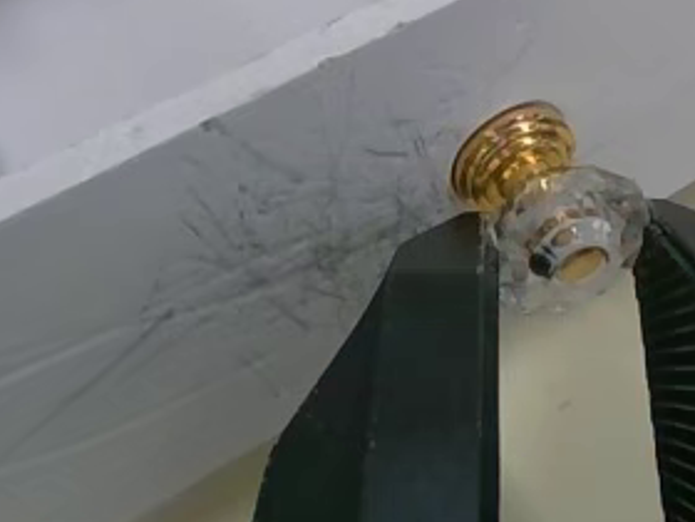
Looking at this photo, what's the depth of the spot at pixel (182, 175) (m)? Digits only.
0.084
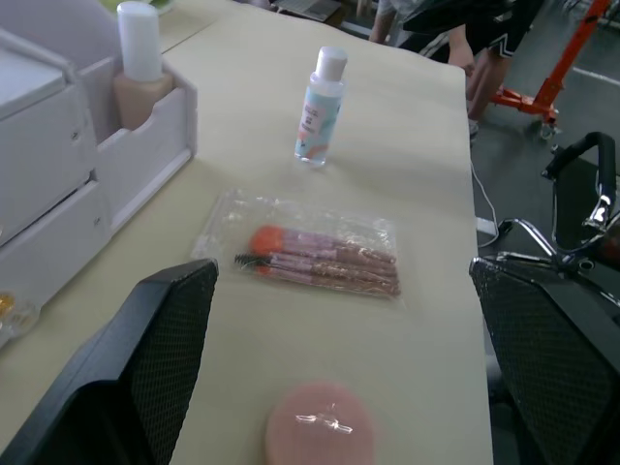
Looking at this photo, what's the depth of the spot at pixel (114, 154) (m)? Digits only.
0.236
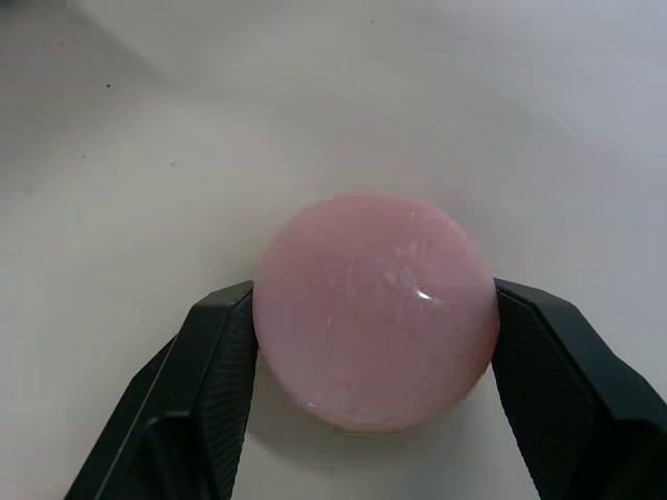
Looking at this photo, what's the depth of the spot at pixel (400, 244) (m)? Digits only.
0.090
